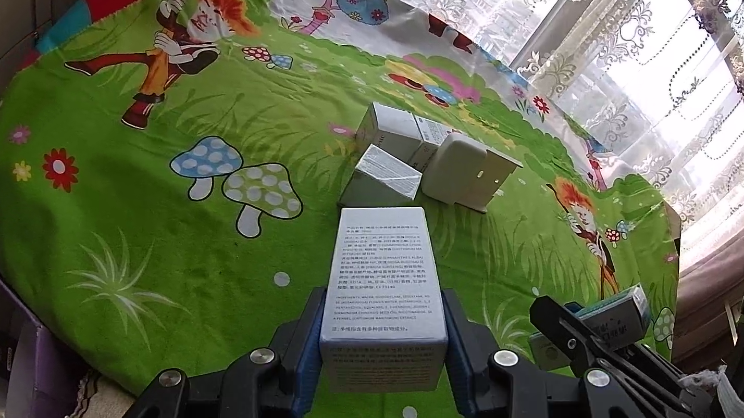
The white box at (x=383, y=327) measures 1.5 inches across.
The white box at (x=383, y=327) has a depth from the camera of 3.8 inches.
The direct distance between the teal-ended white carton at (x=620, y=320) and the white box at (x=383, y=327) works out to 4.7 inches.
